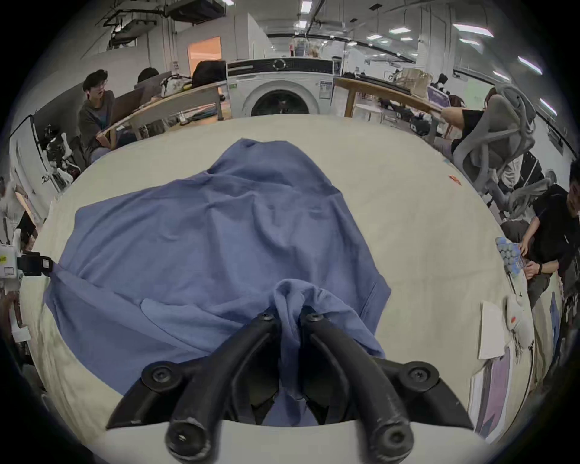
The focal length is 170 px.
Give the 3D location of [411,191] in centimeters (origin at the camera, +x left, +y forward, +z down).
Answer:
(-23.1, 26.9, -7.8)

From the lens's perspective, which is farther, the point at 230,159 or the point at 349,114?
the point at 349,114

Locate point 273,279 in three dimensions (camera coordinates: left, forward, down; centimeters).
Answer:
(1.5, 14.8, 4.2)

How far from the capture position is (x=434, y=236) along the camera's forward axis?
200 millimetres

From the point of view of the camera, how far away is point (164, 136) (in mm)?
574

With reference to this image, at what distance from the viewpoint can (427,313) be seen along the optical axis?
13.3cm

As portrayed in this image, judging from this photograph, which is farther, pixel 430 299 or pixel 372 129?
pixel 372 129

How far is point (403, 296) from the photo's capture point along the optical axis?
0.149m

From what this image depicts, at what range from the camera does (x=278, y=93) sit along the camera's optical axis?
0.752 meters

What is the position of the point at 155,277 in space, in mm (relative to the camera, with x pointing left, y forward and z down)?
(147, 146, 50)

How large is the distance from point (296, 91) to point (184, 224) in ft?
3.136

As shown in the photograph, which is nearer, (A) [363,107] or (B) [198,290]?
(B) [198,290]

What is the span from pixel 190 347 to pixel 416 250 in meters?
0.271

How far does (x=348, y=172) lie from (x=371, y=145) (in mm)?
209

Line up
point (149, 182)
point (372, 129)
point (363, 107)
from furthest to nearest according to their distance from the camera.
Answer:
point (363, 107)
point (372, 129)
point (149, 182)

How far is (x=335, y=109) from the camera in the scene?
2.745 feet

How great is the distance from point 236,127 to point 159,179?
334 mm

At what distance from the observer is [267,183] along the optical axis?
0.227 m

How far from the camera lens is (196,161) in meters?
0.341

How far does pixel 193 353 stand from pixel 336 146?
45.5 cm

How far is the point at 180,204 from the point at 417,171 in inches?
19.45

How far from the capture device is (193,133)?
1.701 ft

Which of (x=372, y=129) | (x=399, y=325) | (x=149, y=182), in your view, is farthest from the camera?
(x=372, y=129)
